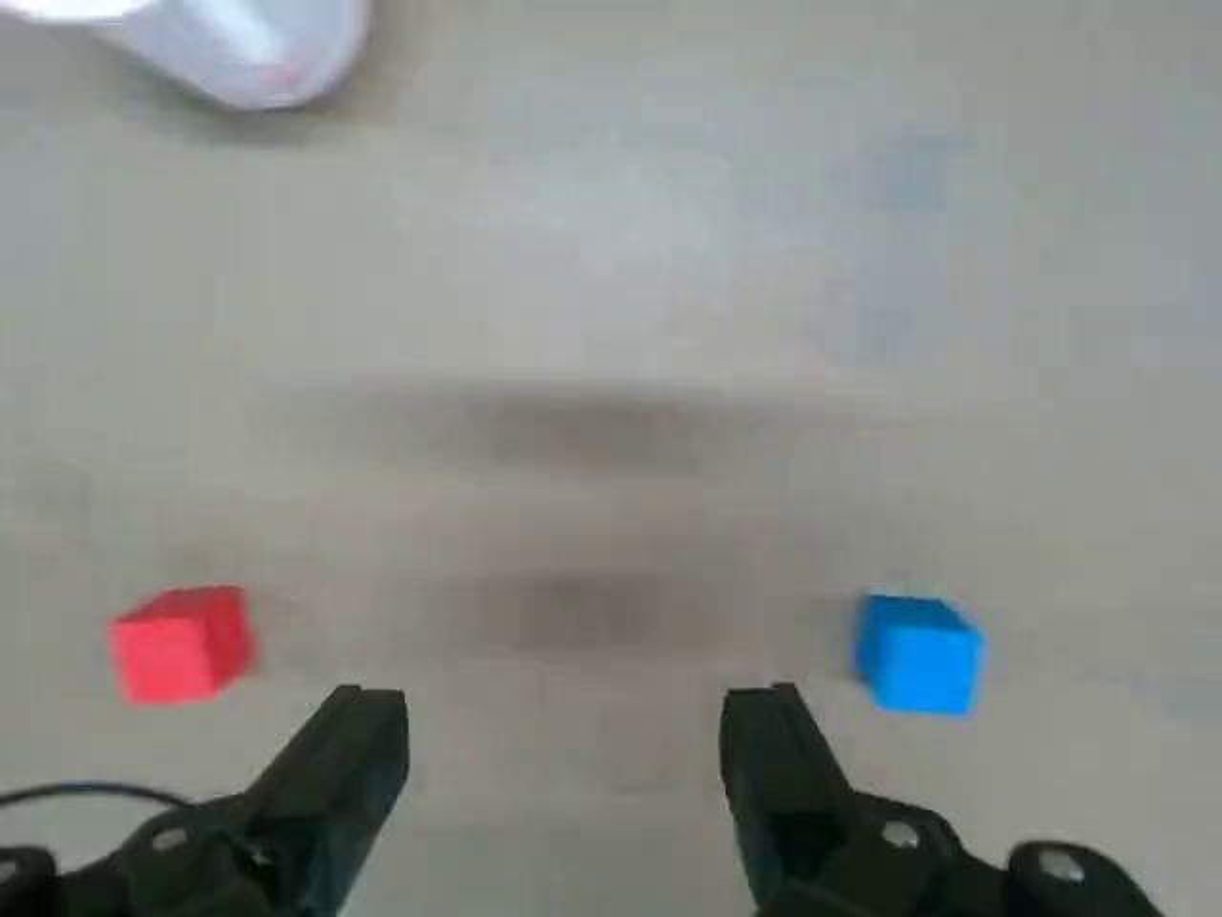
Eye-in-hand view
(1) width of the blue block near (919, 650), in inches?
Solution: Looks like 1.9 inches.
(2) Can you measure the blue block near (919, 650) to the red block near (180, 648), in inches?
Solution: roughly 11.2 inches
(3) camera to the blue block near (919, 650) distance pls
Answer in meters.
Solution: Maybe 0.281 meters.
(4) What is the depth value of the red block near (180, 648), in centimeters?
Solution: That's 28.2 centimeters.
